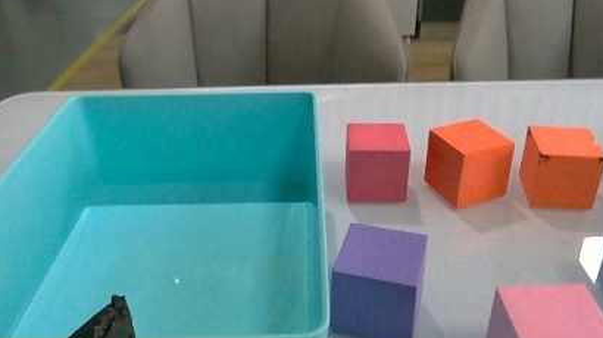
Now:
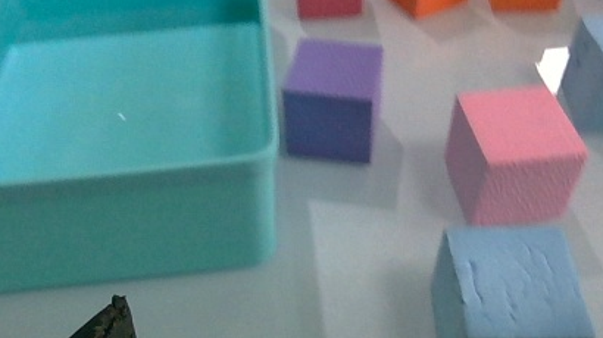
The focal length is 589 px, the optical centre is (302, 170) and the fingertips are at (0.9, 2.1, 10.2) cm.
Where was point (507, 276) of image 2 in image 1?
out of view
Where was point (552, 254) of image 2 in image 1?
out of view
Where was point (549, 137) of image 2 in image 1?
[589, 337]
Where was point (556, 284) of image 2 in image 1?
out of view
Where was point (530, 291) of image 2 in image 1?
out of view
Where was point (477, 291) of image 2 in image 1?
out of view
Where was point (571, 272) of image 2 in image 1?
out of view
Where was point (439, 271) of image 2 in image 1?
out of view
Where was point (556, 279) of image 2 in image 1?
out of view
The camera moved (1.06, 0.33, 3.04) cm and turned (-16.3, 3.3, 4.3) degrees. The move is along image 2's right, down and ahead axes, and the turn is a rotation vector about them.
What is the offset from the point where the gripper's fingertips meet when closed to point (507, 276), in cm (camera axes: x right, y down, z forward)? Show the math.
Match in image 1: out of view, so can't triangulate
Depth by eye ≈ 27.2 cm
Right of the camera = (x - centre x) · depth / focal length = (507 - 302) · 27.2 / 589 = 9.5 cm
Down from the camera = (y - centre y) · depth / focal length = (276 - 170) · 27.2 / 589 = 4.9 cm
From the fingertips = (right, down, depth) - fingertips = (9.5, 4.9, 27.2) - (0.9, 2.1, 10.2) = (8.6, 2.8, 17.0) cm
Between the fingers? no
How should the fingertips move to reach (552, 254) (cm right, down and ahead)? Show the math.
Match in image 1: out of view, so can't triangulate
Depth by eye ≈ 27.9 cm
Right of the camera = (x - centre x) · depth / focal length = (552 - 302) · 27.9 / 589 = 11.8 cm
Down from the camera = (y - centre y) · depth / focal length = (254 - 170) · 27.9 / 589 = 4.0 cm
From the fingertips = (right, down, depth) - fingertips = (11.8, 4.0, 27.9) - (0.9, 2.1, 10.2) = (10.9, 1.9, 17.7) cm
Between the fingers? no
